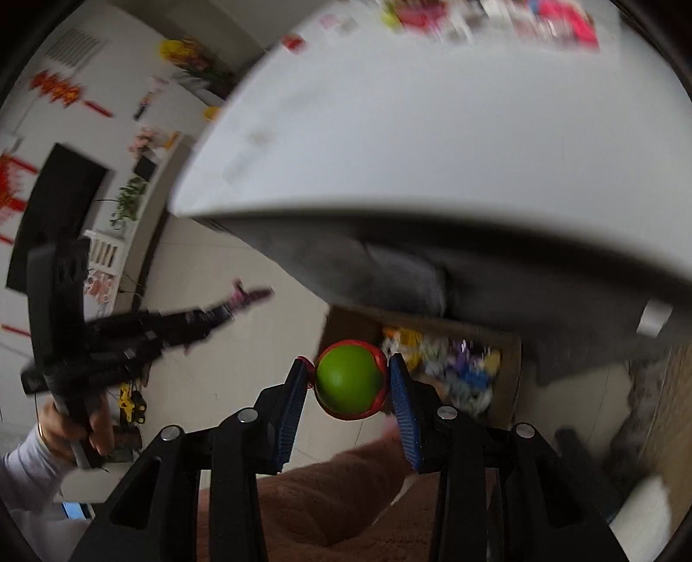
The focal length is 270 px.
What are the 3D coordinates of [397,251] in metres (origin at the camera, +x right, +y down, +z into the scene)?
(0.043, -0.044, 0.234)

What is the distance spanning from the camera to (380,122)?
0.17m

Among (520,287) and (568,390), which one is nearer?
(520,287)

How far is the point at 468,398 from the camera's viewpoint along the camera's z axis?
628mm

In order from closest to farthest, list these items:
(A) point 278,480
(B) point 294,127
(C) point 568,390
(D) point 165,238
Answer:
(B) point 294,127
(A) point 278,480
(C) point 568,390
(D) point 165,238

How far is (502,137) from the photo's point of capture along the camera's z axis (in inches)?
4.81

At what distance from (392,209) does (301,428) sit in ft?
3.25

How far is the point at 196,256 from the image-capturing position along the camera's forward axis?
1569mm

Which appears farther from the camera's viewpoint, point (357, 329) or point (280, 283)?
point (280, 283)

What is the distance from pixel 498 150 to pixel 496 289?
0.17 meters

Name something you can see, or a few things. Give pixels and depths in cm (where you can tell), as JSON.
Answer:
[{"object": "cardboard box", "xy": [510, 372]}, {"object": "white table", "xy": [433, 129], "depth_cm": 14.6}]

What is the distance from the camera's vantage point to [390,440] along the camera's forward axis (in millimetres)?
630

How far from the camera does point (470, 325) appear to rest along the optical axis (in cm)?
48.5

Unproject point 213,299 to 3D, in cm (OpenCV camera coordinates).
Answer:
(-76.1, -0.3, 136.4)

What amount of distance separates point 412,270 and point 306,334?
83.4 cm

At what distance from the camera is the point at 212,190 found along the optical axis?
10.16 inches

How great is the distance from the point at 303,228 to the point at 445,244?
0.13 metres

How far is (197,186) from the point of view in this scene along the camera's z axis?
0.29 m
